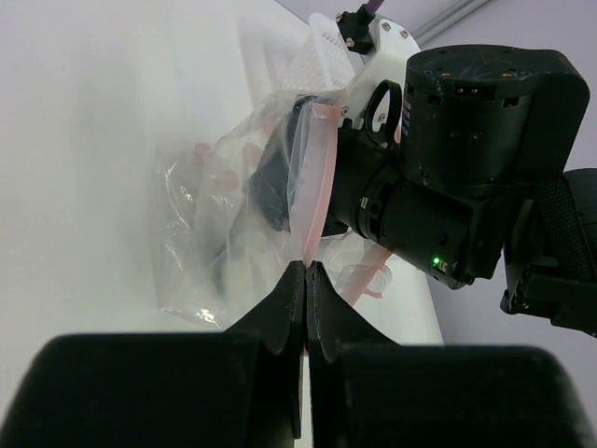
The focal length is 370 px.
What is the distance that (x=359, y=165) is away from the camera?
0.728ft

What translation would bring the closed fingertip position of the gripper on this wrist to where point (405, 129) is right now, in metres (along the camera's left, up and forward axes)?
(-0.046, 0.063, 0.017)

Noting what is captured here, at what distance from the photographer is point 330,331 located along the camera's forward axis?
0.260 feet

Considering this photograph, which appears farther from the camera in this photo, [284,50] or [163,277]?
[284,50]

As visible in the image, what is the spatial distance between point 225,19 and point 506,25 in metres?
0.563

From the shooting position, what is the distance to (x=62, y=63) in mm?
318

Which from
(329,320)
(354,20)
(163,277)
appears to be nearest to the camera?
(329,320)

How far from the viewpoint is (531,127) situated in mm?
147

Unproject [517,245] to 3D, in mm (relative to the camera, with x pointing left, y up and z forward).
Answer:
(-104, -10, 176)

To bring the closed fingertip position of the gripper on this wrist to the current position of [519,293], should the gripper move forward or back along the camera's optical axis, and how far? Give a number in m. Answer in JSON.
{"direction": "forward", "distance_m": 0.023}

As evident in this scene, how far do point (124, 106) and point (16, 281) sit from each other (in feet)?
0.611

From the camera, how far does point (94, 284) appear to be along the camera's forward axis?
0.283m

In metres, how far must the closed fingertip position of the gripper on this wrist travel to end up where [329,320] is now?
0.063

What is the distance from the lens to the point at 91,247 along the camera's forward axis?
11.41 inches

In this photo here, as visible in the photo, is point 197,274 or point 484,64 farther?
point 197,274

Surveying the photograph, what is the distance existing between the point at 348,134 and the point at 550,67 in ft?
0.385

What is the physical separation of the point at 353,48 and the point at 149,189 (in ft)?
0.742

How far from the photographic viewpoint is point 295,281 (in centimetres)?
11.9

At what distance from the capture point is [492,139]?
0.145 meters

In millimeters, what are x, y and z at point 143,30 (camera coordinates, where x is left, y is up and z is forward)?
(176, 214, 397)

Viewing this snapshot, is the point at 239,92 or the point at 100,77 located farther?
the point at 239,92

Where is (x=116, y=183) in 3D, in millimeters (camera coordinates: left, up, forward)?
(166, 36, 320)

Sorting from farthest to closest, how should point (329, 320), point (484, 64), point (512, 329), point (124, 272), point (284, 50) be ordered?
1. point (512, 329)
2. point (284, 50)
3. point (124, 272)
4. point (484, 64)
5. point (329, 320)

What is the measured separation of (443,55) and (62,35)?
0.340 meters

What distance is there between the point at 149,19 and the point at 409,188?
0.380 m

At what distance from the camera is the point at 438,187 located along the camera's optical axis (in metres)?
0.164

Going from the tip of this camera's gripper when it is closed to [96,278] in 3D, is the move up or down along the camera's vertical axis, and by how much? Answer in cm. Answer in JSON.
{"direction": "down", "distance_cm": 2.4}
